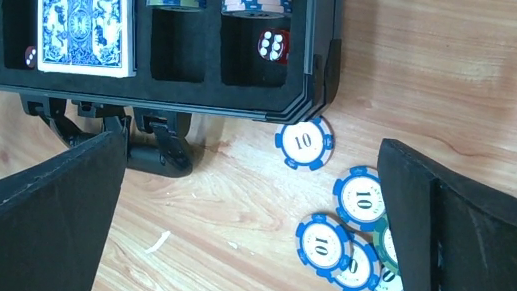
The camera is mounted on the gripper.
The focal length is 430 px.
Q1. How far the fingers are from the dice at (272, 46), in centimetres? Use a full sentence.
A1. The straight-line distance between the gripper tips and the dice at (272, 46) is 9.6 centimetres.

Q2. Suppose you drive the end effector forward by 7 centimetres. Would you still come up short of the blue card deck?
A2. Yes.

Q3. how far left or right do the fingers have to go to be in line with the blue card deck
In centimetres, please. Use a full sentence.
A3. The lateral shift required before the jaws line up with the blue card deck is 11.3 centimetres to the left.

